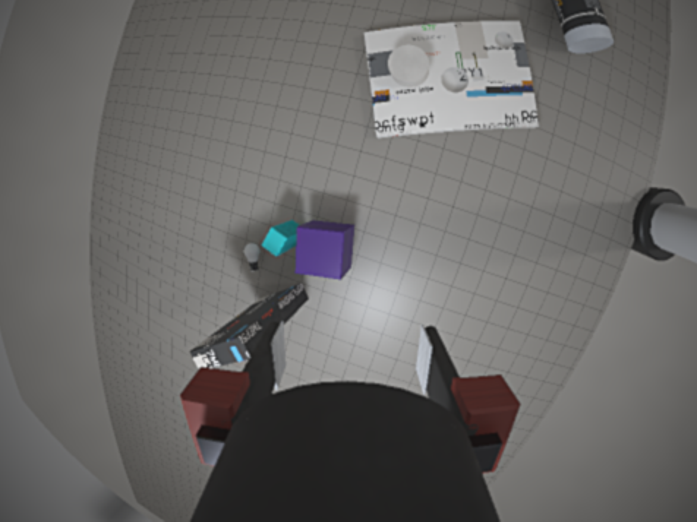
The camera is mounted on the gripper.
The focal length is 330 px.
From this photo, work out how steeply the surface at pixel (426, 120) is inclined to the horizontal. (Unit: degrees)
approximately 0°
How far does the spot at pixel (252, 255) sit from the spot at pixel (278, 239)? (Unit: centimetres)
approximately 7.7 centimeters
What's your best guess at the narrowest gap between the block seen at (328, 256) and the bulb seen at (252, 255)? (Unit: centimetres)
approximately 6.7 centimeters
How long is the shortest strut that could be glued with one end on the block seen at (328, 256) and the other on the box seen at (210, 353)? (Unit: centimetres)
approximately 3.1 centimeters
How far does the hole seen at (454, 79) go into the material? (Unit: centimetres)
approximately 1.1 centimeters
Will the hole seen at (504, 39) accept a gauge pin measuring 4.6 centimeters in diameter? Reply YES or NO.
NO
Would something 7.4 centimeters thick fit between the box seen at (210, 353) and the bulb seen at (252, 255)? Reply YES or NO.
NO
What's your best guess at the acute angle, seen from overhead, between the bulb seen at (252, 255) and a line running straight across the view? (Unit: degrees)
approximately 85°
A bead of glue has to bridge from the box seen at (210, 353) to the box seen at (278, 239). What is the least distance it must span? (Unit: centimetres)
approximately 4.8 centimeters
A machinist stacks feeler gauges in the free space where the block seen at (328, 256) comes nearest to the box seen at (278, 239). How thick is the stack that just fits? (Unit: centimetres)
approximately 0.7 centimeters
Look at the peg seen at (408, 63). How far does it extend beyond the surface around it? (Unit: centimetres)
approximately 2.2 centimeters
